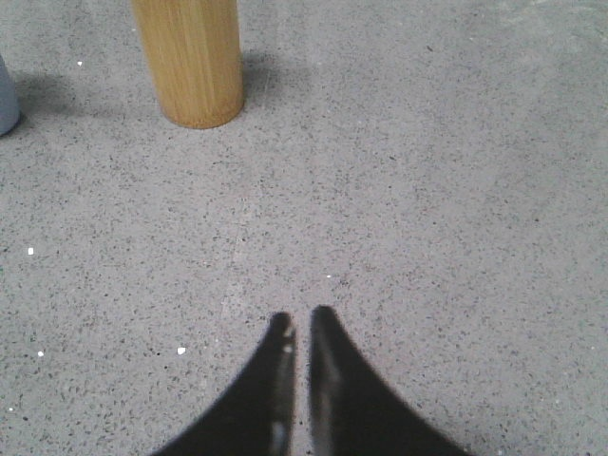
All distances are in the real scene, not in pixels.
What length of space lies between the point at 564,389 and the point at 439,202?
0.516 ft

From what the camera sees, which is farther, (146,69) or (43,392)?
(146,69)

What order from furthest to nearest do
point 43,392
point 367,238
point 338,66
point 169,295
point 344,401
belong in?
point 338,66, point 367,238, point 169,295, point 43,392, point 344,401

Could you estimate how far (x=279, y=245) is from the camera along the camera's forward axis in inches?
13.88

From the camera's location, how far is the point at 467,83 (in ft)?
1.57

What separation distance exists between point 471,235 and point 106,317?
10.71 inches

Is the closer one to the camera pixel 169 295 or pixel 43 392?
pixel 43 392

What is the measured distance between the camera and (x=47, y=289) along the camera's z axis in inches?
12.79

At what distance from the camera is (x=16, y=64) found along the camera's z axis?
0.47m

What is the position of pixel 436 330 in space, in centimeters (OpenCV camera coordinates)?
(9.2, 7.6, 31.7)

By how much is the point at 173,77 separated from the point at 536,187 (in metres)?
0.31

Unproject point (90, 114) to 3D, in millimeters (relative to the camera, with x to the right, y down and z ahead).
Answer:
(-191, -93, 429)

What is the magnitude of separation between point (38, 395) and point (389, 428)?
0.28 metres

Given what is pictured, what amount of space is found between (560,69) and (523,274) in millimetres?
272

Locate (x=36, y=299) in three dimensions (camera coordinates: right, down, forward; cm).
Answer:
(-17.9, 5.6, 32.0)

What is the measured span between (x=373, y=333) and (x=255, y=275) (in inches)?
3.63

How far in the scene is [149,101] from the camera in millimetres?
443

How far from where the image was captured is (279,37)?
0.51 meters

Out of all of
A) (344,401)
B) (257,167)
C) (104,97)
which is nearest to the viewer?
(344,401)

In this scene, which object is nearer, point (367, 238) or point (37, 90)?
point (367, 238)

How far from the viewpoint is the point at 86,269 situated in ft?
1.10

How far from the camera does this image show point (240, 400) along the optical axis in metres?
0.08

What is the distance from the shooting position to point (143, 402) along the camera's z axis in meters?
0.28
